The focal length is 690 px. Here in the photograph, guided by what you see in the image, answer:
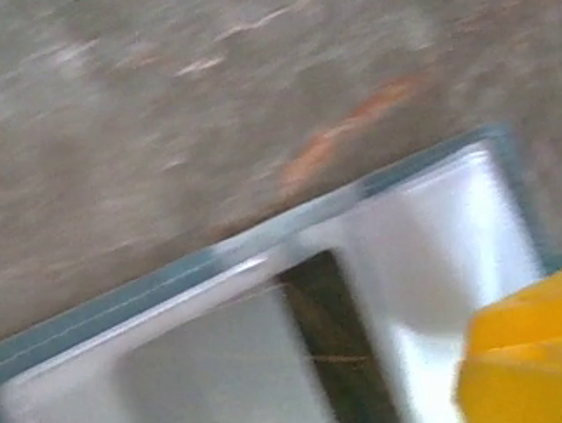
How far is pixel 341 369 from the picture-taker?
0.140 metres

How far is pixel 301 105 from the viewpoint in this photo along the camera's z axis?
0.155m

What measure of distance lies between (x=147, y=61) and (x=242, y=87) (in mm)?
22

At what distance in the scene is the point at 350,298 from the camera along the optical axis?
0.478ft

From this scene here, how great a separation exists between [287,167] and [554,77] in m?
0.120

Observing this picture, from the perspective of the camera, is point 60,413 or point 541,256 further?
point 541,256

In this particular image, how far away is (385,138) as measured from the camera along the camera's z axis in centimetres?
16.9

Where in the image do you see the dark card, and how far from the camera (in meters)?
(341,369), 0.140 meters

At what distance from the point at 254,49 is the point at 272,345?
0.063 metres

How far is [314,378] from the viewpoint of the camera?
0.136 m

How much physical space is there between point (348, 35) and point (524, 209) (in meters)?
0.073

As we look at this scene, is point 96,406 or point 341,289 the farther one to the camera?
point 341,289

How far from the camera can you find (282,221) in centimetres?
14.3

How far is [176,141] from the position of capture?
0.133m

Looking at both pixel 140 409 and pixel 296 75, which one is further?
pixel 296 75

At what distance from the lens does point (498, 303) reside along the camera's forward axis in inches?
5.76

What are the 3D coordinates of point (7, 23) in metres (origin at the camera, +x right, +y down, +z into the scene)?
(-0.046, -0.032, 0.117)

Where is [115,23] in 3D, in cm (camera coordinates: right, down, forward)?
(-3.1, -3.5, 13.0)
